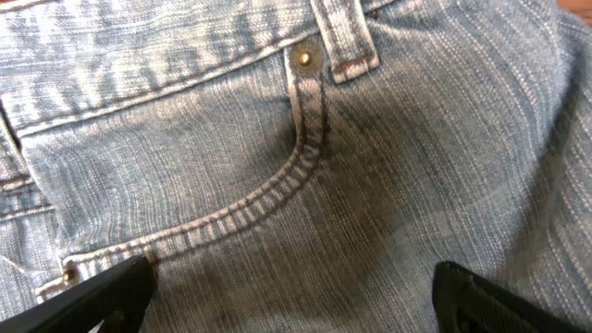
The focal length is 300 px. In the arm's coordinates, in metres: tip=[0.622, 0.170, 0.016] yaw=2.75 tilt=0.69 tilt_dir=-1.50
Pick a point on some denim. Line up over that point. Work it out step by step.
Denim: pixel (305, 176)
Going straight down, the gripper lands at: (306, 267)
Gap right in the picture ≈ 0.000 m
Gap up in the picture ≈ 0.031 m
Picture right, in the arm's axes = (cos(yaw), sin(yaw)) = (cos(2.75), sin(2.75)) = (-0.924, 0.382)
Picture up, in the arm's axes = (-sin(yaw), cos(yaw)) = (-0.382, -0.924)
Move = gap right · picture right + gap up · picture up = 0.000 · (-0.924, 0.382) + 0.031 · (-0.382, -0.924) = (-0.012, -0.029) m
Goal = tip + move = (0.622, 0.170) + (-0.012, -0.029) = (0.610, 0.141) m
Length of the move = √((-0.012)² + (-0.029)²) = 0.031 m
Lined up to begin with (within 0.02 m)? 0.031 ≥ 0.02, so no
